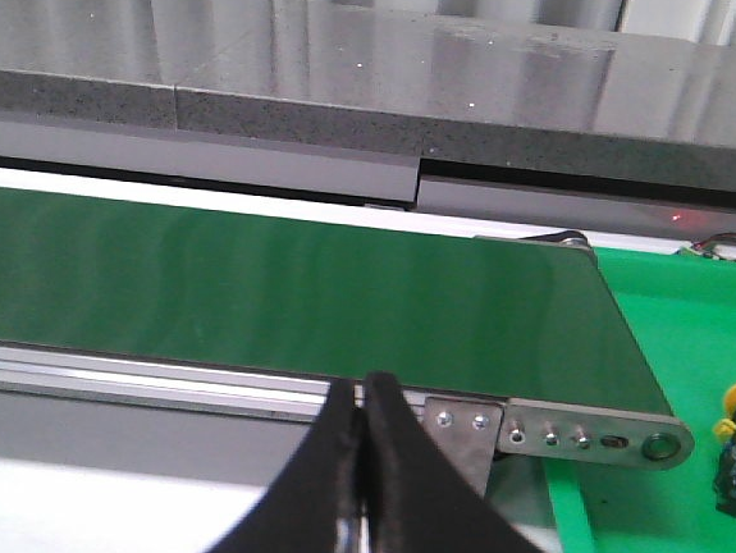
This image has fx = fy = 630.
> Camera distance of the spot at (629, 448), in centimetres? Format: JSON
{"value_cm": 27.9}
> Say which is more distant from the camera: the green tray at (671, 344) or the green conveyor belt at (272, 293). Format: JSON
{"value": "green tray"}
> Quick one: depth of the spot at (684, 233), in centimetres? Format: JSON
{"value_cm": 59.4}
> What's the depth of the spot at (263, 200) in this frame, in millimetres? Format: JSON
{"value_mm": 583}
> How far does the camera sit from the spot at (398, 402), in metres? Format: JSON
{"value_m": 0.102}
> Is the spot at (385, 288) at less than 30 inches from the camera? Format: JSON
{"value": true}
